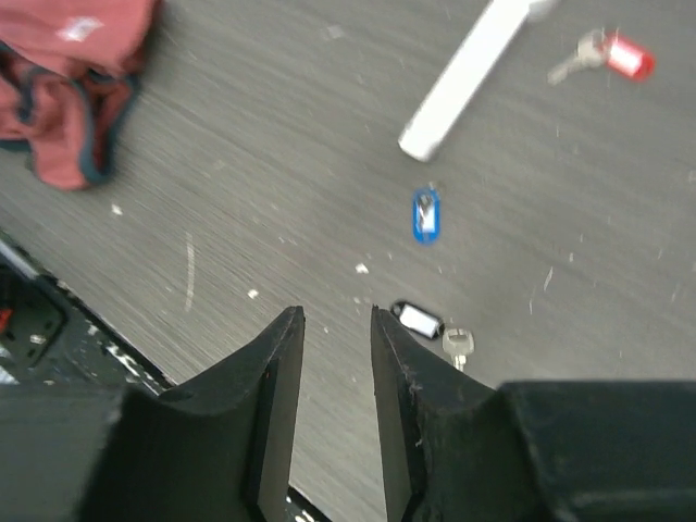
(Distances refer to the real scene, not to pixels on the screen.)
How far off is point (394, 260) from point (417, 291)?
34 millimetres

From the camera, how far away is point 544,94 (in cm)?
36.4

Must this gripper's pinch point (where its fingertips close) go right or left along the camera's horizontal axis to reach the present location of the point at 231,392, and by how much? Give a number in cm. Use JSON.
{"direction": "left", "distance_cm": 1.8}

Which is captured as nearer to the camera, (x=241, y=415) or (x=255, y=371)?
(x=241, y=415)

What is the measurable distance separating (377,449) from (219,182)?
0.293 m

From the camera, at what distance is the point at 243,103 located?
1.437 ft

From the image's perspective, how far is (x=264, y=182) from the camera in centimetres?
41.8

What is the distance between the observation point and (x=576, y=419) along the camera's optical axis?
0.108ft

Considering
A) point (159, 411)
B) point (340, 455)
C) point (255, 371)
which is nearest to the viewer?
point (159, 411)

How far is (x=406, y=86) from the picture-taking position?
396 millimetres

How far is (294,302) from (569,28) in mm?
341

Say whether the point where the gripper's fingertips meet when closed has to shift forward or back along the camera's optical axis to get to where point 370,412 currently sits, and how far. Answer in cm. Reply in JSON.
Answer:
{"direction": "forward", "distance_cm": 21.0}

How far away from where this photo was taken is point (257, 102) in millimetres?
434

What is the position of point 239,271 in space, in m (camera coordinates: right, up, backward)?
(-0.098, -0.005, -0.410)

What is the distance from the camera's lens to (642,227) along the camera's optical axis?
1.083ft

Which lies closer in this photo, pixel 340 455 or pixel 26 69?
pixel 340 455

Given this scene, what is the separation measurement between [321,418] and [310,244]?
0.507ft

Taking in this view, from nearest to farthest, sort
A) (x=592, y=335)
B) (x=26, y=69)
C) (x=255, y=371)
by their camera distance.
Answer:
(x=255, y=371), (x=592, y=335), (x=26, y=69)

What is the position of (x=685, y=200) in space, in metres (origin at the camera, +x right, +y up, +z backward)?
(0.265, 0.050, -0.325)

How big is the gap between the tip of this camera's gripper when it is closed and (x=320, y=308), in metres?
0.237

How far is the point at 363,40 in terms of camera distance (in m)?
0.414

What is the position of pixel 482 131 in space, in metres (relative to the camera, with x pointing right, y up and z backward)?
(0.123, 0.118, -0.373)

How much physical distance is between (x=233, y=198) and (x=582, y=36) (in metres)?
0.346

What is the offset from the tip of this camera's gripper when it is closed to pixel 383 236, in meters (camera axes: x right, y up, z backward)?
(0.039, 0.044, -0.230)

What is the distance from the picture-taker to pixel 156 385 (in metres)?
0.413

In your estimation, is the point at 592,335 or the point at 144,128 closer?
the point at 592,335

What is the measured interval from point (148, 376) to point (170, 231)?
147mm
